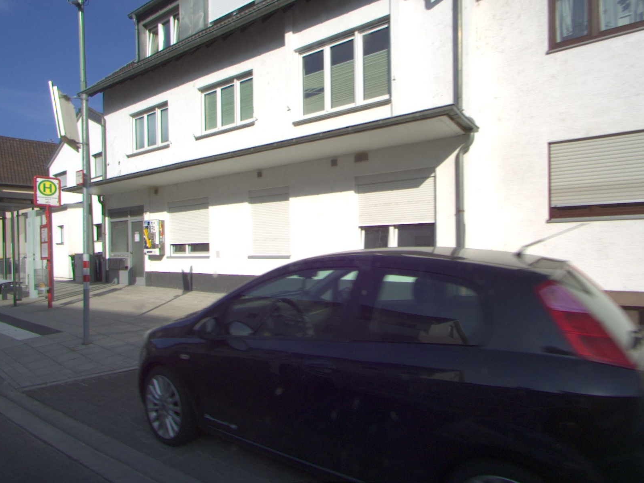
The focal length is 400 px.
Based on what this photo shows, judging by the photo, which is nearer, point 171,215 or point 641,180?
point 641,180

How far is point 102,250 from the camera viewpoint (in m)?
15.1

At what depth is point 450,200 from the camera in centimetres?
711

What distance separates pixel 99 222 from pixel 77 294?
6.56 m

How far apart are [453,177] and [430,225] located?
1.03m

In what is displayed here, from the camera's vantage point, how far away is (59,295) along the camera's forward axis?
36.2ft

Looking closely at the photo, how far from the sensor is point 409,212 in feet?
25.1

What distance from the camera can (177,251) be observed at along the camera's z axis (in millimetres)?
12175

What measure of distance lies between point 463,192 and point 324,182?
3103 mm

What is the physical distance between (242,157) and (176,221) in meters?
4.32

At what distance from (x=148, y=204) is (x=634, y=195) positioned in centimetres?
1234

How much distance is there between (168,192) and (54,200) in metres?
3.38

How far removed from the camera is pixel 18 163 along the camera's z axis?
30452 mm

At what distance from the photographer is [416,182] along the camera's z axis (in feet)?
24.8

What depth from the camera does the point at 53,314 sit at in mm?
8171

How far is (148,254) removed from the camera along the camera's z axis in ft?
41.5

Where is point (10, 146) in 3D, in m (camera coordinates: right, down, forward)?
(-23.88, -7.01, 31.45)

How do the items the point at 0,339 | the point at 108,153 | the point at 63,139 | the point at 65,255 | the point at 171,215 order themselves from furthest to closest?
the point at 65,255 > the point at 108,153 > the point at 171,215 > the point at 0,339 > the point at 63,139

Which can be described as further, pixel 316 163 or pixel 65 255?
pixel 65 255

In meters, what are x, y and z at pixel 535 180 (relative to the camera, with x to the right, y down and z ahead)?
(3.69, -1.00, 6.72)

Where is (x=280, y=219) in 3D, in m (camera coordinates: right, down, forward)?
(-0.99, -0.52, 9.60)

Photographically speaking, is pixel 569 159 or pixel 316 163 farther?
pixel 316 163

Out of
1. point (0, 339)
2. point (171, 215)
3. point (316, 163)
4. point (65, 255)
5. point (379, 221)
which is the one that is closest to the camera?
point (0, 339)
